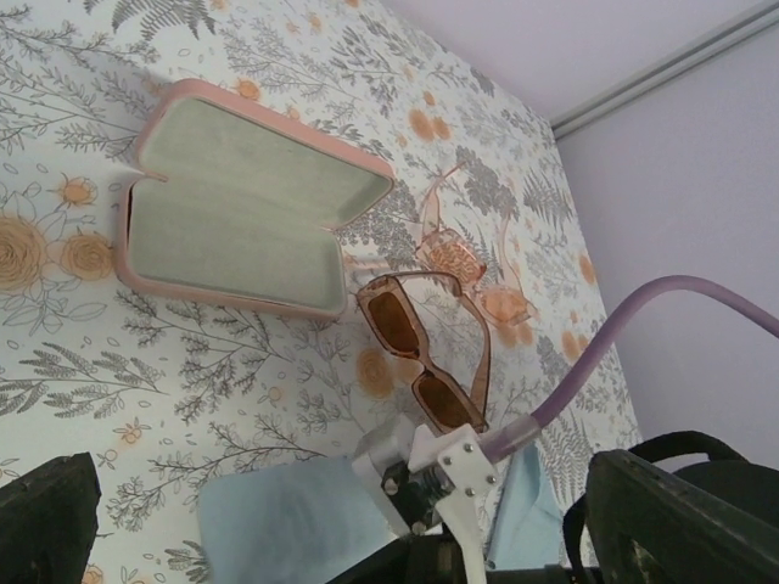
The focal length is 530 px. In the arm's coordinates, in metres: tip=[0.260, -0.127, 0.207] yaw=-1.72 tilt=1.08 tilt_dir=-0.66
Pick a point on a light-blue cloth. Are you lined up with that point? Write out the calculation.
Light-blue cloth: pixel (526, 528)
Where the gripper would land, going straight down: (36, 514)
Offset right in the picture ≈ 0.403 m
Offset up in the picture ≈ -0.002 m
Picture right, in the arm's axes = (cos(yaw), sin(yaw)) = (cos(-1.72), sin(-1.72)) = (-0.149, -0.989)
Picture up, in the arm's axes = (-sin(yaw), cos(yaw)) = (0.989, -0.149)
Move = offset right × picture right + offset up × picture up = 0.403 × (-0.149, -0.989) + (-0.002) × (0.989, -0.149) = (-0.062, -0.398) m
Target = tip + move = (0.260, -0.127) + (-0.062, -0.398) = (0.198, -0.525) m
Length of the move = √((-0.062)² + (-0.398)²) = 0.403 m
Lined up (within 0.02 m)? 0.403 ≥ 0.02, so no
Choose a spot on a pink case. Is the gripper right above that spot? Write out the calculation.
Pink case: pixel (192, 88)
Where the gripper would land, going straight down: (36, 514)
Offset right in the picture ≈ 0.009 m
Offset up in the picture ≈ 0.197 m
Picture right, in the arm's axes = (cos(yaw), sin(yaw)) = (cos(-1.72), sin(-1.72)) = (-0.149, -0.989)
Picture up, in the arm's axes = (-sin(yaw), cos(yaw)) = (0.989, -0.149)
Move = offset right × picture right + offset up × picture up = 0.009 × (-0.149, -0.989) + 0.197 × (0.989, -0.149) = (0.193, -0.038) m
Target = tip + move = (0.260, -0.127) + (0.193, -0.038) = (0.453, -0.165) m
Length of the move = √(0.193² + (-0.038)²) = 0.197 m
Lined up (within 0.02 m)? 0.197 ≥ 0.02, so no
